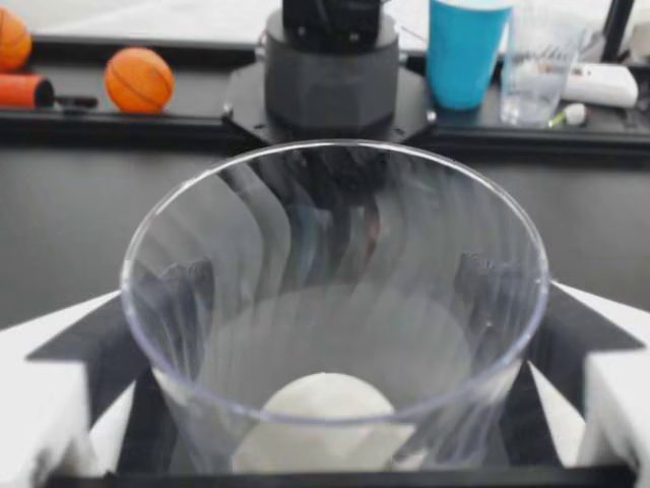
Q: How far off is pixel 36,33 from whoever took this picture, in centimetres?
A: 72.0 centimetres
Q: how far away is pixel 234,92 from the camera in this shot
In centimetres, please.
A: 62.7 centimetres
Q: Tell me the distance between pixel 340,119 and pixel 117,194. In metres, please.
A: 0.199 metres
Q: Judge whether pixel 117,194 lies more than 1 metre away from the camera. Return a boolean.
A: false
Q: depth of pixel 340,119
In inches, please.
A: 22.4 inches
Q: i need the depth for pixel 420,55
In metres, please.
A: 0.720 metres
